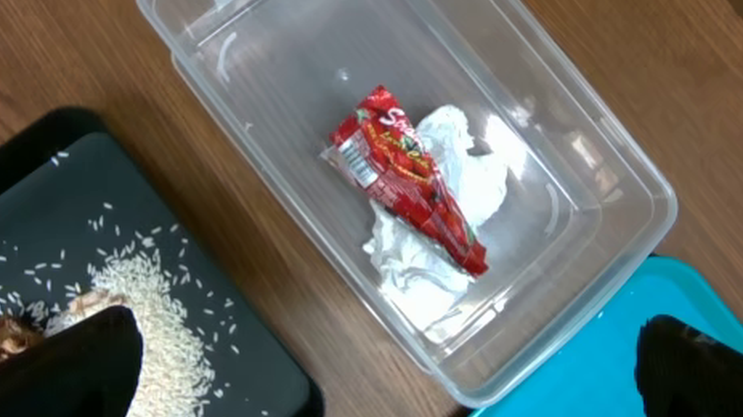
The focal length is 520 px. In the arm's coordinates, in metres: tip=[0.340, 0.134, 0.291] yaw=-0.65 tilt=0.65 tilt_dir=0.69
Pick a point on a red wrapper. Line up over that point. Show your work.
Red wrapper: at (381, 157)
Where the gripper would land: (320, 267)
Gap right in the image ≈ 0.033 m
Gap up in the image ≈ 0.072 m
Image right, in the arm's axes = (cos(yaw), sin(yaw)) = (cos(-0.65), sin(-0.65)) = (0.796, -0.605)
Image up, in the arm's axes = (-sin(yaw), cos(yaw)) = (0.605, 0.796)
Move = gap right · image right + gap up · image up = 0.033 · (0.796, -0.605) + 0.072 · (0.605, 0.796) = (0.070, 0.037) m
New position = tip + move = (0.340, 0.134) + (0.070, 0.037) = (0.410, 0.171) m
Distance to move = √(0.070² + 0.037²) = 0.079 m
Lined up to begin with (within 0.02 m)? 0.079 ≥ 0.02, so no
